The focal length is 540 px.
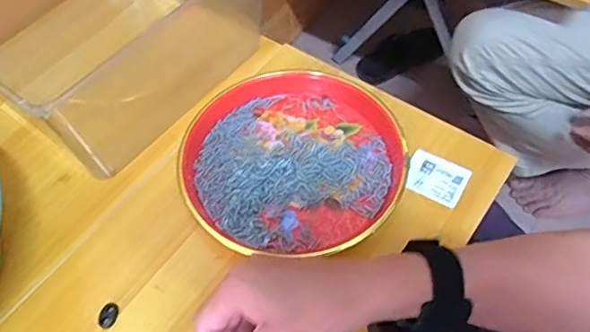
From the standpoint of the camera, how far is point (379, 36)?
1204mm

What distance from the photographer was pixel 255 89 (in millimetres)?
597

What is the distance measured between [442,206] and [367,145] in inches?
3.86

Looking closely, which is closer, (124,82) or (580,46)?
(124,82)

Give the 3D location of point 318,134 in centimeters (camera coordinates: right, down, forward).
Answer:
(2.5, -3.3, 56.8)

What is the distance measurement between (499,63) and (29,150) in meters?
0.606

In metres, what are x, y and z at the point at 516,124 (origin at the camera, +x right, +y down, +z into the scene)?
(0.333, -0.063, 0.818)

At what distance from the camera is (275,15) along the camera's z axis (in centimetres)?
115.4

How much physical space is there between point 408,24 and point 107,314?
0.913m

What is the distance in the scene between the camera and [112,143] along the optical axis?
22.65 inches

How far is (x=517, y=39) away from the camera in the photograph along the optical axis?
0.731 m

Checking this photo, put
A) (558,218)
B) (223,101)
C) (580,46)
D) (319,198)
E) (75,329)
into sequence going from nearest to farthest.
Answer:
(75,329) → (319,198) → (223,101) → (580,46) → (558,218)

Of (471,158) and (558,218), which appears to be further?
(558,218)

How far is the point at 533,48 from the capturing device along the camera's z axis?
726 millimetres

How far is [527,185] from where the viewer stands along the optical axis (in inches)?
40.04

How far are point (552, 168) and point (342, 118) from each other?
535 millimetres

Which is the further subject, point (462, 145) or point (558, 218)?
point (558, 218)

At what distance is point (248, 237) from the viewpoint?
0.498 metres

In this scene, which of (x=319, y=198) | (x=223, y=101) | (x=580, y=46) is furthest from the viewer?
(x=580, y=46)

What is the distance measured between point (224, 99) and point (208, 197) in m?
0.119

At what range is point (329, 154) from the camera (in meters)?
0.548

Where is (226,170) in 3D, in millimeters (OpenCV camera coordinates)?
(-68, 4, 542)

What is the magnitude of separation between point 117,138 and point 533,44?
1.786 feet
